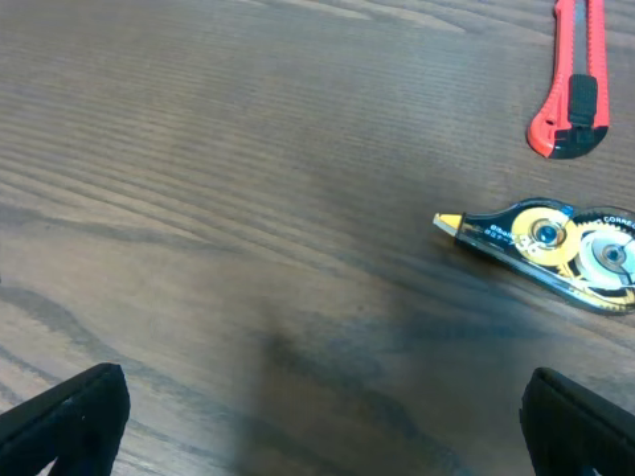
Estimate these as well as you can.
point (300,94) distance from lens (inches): 12
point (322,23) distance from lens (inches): 13
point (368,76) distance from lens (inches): 12
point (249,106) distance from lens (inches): 11
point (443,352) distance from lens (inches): 8
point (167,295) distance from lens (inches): 9
